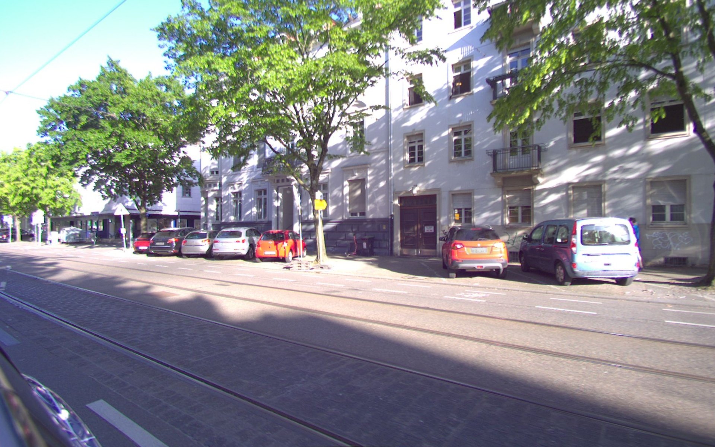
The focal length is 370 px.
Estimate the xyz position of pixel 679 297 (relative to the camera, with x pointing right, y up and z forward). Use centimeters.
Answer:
(746, -167, 845)

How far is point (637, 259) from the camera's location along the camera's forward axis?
919 centimetres

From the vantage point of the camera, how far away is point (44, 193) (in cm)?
3920

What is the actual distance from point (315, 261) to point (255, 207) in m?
10.0

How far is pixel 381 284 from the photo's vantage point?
11458mm

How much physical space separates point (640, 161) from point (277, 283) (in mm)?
13538

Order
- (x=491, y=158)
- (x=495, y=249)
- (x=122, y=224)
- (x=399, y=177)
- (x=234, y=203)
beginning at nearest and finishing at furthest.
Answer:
1. (x=495, y=249)
2. (x=491, y=158)
3. (x=399, y=177)
4. (x=234, y=203)
5. (x=122, y=224)

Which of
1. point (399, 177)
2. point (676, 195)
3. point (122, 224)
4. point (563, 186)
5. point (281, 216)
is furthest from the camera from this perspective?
point (122, 224)

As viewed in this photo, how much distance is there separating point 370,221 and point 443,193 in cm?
437

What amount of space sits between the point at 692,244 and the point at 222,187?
27.5 m

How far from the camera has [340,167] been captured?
22.1m

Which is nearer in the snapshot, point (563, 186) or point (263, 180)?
point (563, 186)

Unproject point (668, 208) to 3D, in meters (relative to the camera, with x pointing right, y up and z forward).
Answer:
(11.19, 0.47, 13.14)

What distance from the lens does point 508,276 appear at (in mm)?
11127

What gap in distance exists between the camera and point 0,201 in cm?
4641

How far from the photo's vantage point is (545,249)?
1096 cm

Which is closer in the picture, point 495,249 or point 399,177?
point 495,249

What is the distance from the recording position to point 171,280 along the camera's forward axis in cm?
1194

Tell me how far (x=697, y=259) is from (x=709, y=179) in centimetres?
262

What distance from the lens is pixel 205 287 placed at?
410 inches

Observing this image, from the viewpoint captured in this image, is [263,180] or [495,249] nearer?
[495,249]

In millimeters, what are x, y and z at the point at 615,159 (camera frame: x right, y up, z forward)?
(9885, 2290, 13949)

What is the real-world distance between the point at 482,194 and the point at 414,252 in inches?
178
